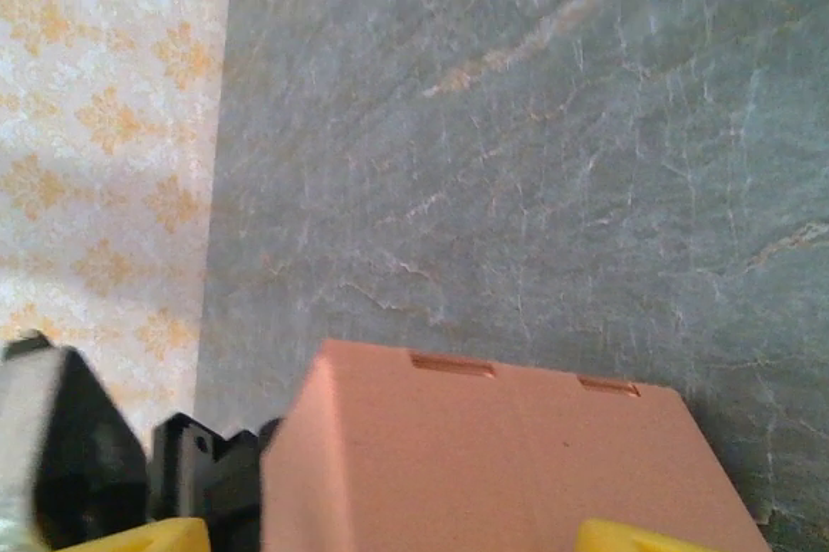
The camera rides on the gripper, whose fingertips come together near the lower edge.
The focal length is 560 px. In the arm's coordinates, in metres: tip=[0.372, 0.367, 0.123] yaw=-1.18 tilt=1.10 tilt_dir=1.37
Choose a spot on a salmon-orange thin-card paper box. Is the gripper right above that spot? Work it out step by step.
Salmon-orange thin-card paper box: at (433, 483)
Going straight down, the gripper lands at: (392, 544)
Gap right in the picture ≈ 0.005 m
Gap up in the picture ≈ 0.011 m
Picture right, in the arm's axes = (cos(yaw), sin(yaw)) = (cos(-1.18), sin(-1.18)) = (0.381, -0.925)
Picture up, in the arm's axes = (-sin(yaw), cos(yaw)) = (0.925, 0.381)
Move = gap right · picture right + gap up · picture up = 0.005 · (0.381, -0.925) + 0.011 · (0.925, 0.381) = (0.012, 0.000) m
Target = tip + move = (0.372, 0.367) + (0.012, 0.000) = (0.384, 0.367) m
Distance to move = √(0.012² + 0.000²) = 0.012 m
Lined up (within 0.02 m)? 0.012 < 0.02, so yes
